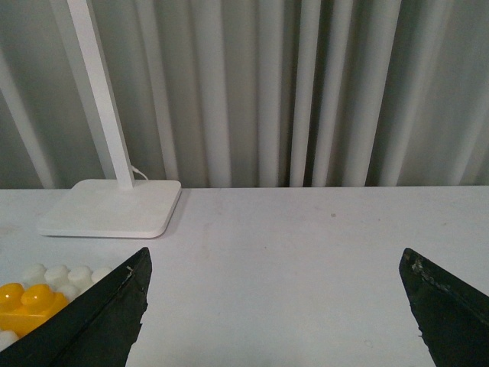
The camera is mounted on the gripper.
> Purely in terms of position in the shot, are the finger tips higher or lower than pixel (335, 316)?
higher
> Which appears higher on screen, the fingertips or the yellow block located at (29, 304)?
the fingertips
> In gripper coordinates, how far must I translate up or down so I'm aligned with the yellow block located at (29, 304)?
down: 18.0 centimetres
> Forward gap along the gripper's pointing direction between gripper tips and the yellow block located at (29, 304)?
12.3 centimetres
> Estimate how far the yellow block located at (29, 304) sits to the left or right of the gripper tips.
left: 22.1 centimetres
